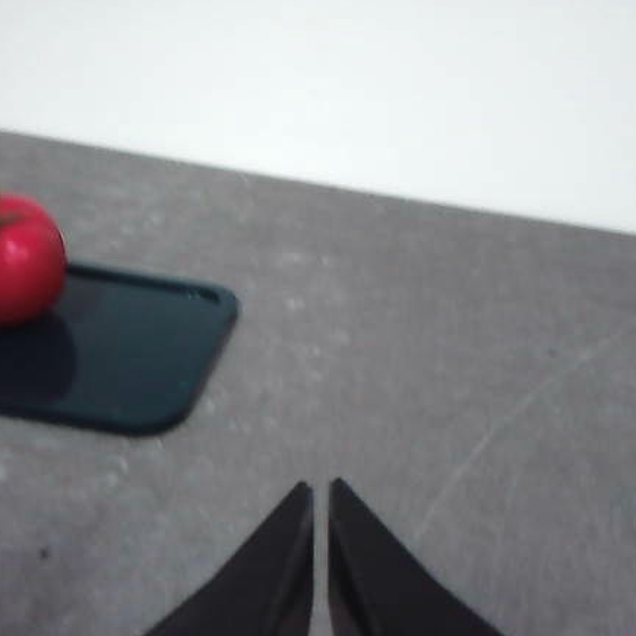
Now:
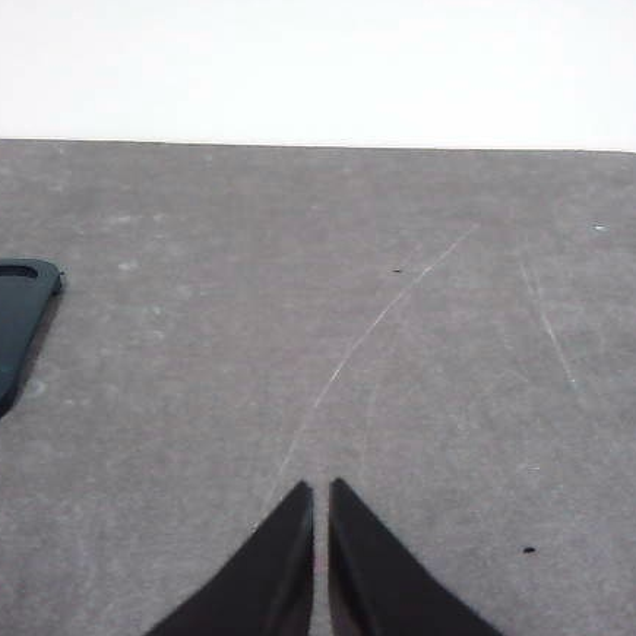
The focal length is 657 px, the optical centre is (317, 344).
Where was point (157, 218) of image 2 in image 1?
[325, 261]
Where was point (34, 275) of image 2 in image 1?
[216, 300]
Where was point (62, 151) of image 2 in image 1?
[247, 183]
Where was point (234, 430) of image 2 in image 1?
[376, 485]
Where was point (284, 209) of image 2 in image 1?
[444, 270]
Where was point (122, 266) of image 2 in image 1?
[289, 303]
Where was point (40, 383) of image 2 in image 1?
[210, 403]
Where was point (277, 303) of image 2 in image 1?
[428, 365]
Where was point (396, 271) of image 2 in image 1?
[552, 353]
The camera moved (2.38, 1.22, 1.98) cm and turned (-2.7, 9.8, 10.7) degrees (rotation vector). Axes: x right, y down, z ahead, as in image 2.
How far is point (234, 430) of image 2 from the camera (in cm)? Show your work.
Same point in image 1: (376, 485)
Lens distortion: small
Corrected for the turn = (376, 485) rotated by (2.7, -9.8, -10.7) degrees = (286, 450)
Shift in x = 286 - 234 = 52 px
Pixels from centre = 286 - 317 = -31 px
Depth = (focal length · move right - pixels from centre · move ahead) / shift = (657 · 2.38 - (-31) · 1.98) / 52 = (1563.66 - (-61.38)) / 52 = 1625.04 / 52 = 31.3 cm
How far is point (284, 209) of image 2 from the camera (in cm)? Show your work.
Same point in image 1: (444, 270)
Lens distortion: small
Corrected for the turn = (444, 270) rotated by (2.7, -9.8, -10.7) degrees = (313, 228)
Shift in x = 313 - 284 = 29 px
Pixels from centre = 313 - 317 = -4 px
Depth = (focal length · move right - pixels from centre · move ahead) / shift = (657 · 2.38 - (-4) · 1.98) / 29 = (1563.66 - (-7.92)) / 29 = 1571.58 / 29 = 54.2 cm
